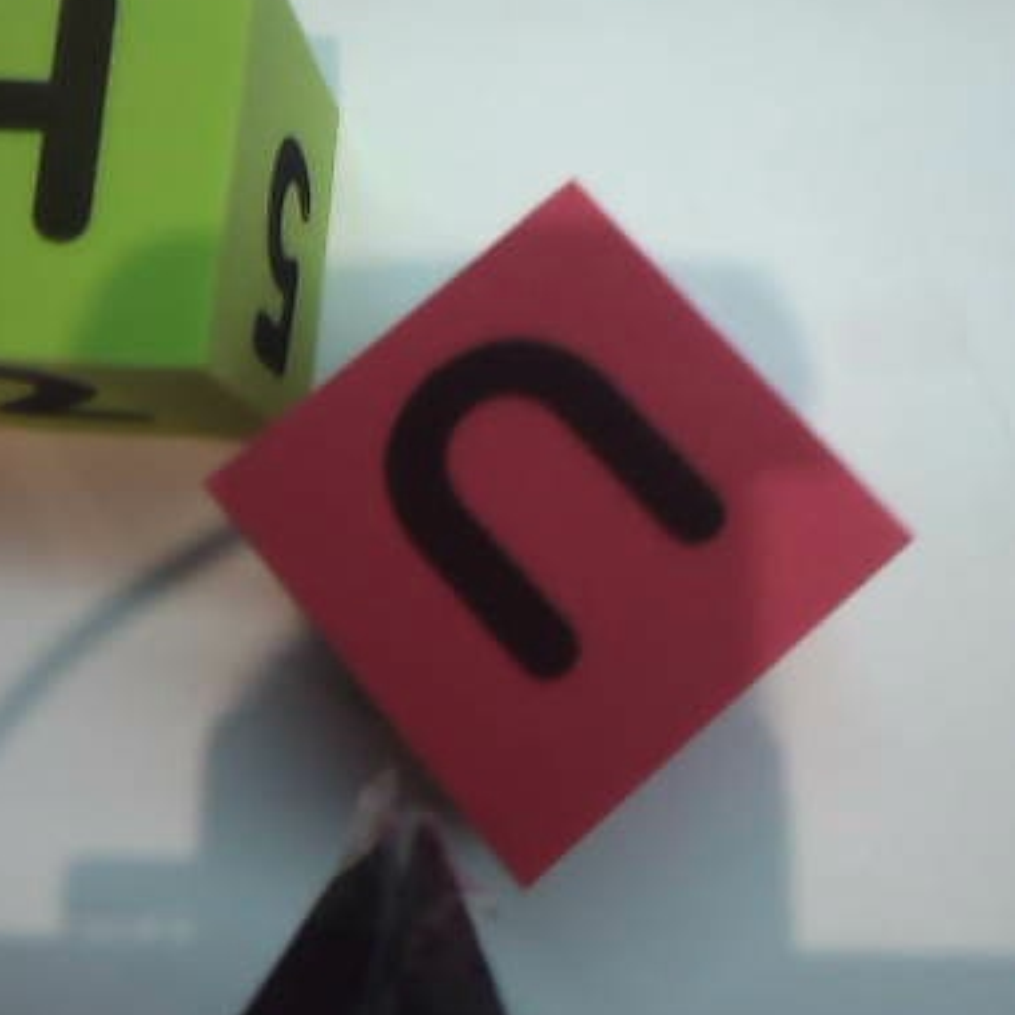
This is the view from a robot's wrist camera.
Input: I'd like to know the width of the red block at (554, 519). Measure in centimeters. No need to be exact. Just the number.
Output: 5
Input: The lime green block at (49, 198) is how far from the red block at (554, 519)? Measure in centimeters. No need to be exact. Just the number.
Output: 6
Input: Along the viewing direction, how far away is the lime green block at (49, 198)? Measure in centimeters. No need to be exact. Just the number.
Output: 12
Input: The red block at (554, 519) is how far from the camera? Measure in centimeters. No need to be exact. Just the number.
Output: 12
